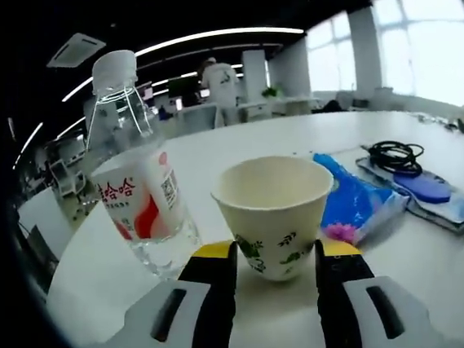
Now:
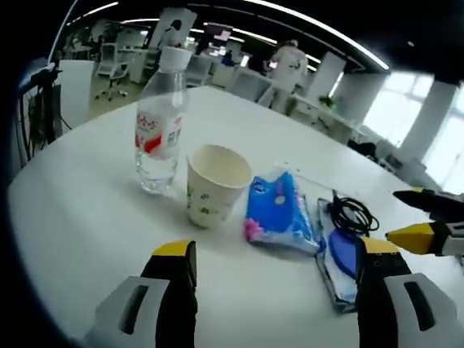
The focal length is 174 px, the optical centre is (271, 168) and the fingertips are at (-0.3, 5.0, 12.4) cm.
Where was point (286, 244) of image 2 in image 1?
[385, 219]
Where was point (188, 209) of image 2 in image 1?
[262, 273]
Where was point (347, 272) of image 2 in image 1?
[440, 200]
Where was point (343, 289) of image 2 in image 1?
[453, 214]
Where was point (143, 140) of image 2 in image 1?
[130, 222]
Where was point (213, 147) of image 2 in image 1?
[236, 167]
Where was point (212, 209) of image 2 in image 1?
[304, 246]
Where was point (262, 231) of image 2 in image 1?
[353, 227]
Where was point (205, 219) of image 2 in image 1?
[293, 268]
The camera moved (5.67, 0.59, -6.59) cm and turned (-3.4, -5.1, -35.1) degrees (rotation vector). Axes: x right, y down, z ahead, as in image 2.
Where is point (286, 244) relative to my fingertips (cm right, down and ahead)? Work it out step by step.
Same point in image 1: (385, 219)
Lens distortion: too large to triangulate
Depth by eye ≈ 19.6 cm
Right of the camera ≈ 1.9 cm
Down from the camera ≈ 9.3 cm
From the fingertips = (right, down, depth) − fingertips = (1.9, 9.3, 19.6) − (-0.3, 5.0, 12.4) = (2.2, 4.3, 7.2) cm
Between the fingers? no
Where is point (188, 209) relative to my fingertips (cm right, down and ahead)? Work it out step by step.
Same point in image 1: (262, 273)
Lens distortion: too large to triangulate
Depth by eye ≈ 17.9 cm
Right of the camera ≈ -9.5 cm
Down from the camera ≈ 4.8 cm
From the fingertips = (right, down, depth) − fingertips = (-9.5, 4.8, 17.9) − (-0.3, 5.0, 12.4) = (-9.2, -0.2, 5.5) cm
Between the fingers? no
